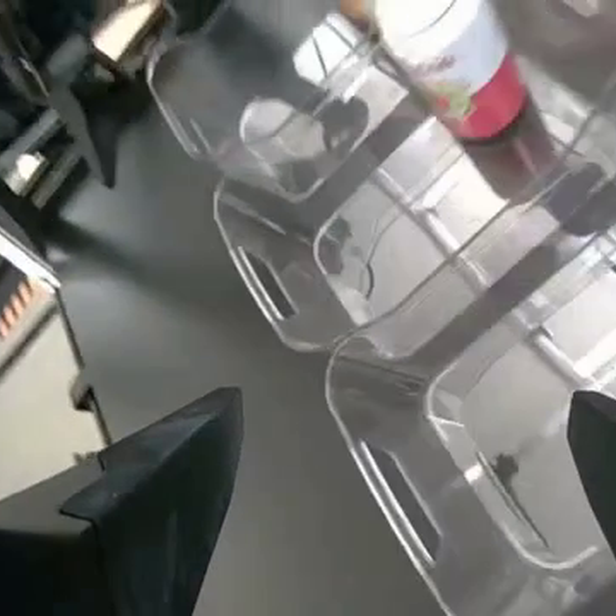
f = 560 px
Up/down (gripper camera) from the gripper axis to the can seen at column 444, row 35: up
the can seen at column 444, row 35 horizontal side vs hand: right
the can seen at column 444, row 35 forward separation from the gripper tips along the gripper's pointing direction: 25.3 centimetres
